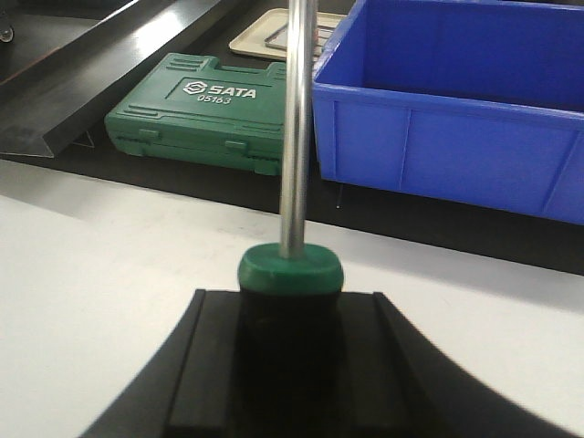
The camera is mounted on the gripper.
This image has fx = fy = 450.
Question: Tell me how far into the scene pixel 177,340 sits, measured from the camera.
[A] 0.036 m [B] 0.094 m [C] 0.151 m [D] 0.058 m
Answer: B

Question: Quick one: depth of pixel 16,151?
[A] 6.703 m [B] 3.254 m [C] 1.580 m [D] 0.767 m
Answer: D

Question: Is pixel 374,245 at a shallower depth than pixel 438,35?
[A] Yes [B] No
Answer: A

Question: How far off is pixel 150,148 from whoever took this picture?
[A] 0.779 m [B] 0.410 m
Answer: A

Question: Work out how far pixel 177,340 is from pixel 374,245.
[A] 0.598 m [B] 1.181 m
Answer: A

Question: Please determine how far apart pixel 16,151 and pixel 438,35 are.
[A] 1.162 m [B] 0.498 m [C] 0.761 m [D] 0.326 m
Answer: C

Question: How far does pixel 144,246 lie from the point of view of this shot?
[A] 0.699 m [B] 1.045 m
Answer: A

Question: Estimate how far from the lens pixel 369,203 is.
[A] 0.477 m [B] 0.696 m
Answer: B

